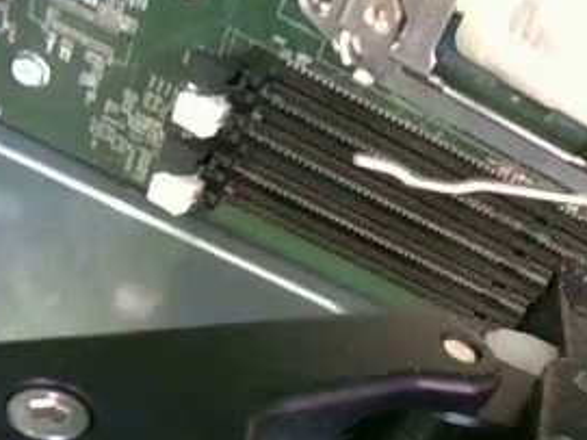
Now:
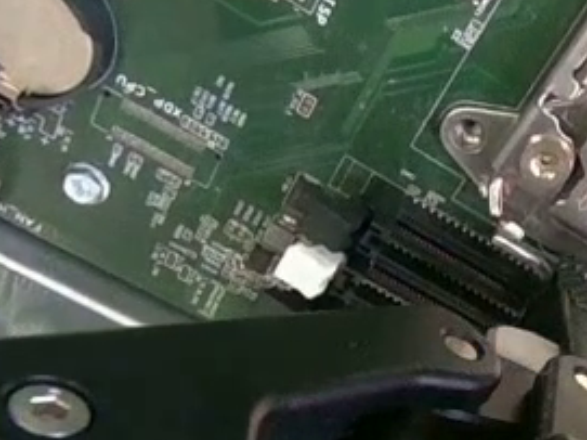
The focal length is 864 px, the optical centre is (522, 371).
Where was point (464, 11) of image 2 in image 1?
out of view
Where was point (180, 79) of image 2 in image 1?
out of view
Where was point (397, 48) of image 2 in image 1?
out of view
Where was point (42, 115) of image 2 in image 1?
out of view
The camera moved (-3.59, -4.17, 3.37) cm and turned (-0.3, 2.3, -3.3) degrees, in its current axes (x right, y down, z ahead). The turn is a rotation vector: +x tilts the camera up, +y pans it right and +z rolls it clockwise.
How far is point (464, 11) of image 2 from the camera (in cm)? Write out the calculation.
In image 1: out of view, so can't triangulate
Depth by eye ≈ 13.2 cm
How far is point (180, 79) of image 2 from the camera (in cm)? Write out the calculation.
In image 1: out of view, so can't triangulate
Depth by eye ≈ 14.0 cm
